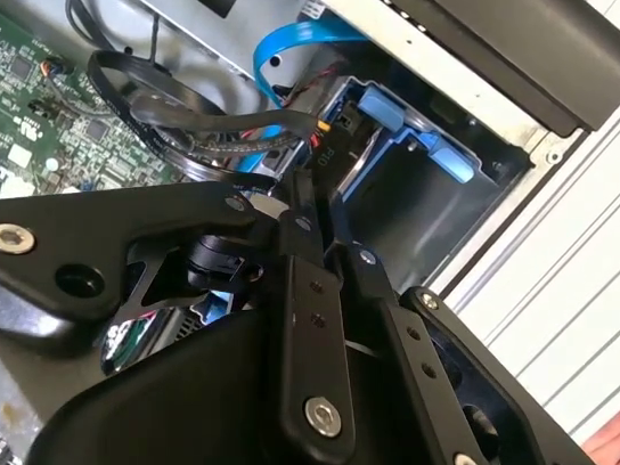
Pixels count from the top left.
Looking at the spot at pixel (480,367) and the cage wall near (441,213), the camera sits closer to the spot at pixel (480,367).
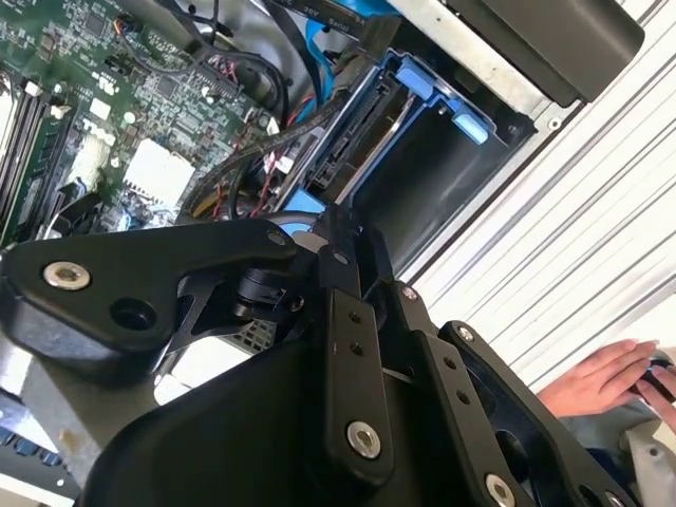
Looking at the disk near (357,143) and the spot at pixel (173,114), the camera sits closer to the disk near (357,143).
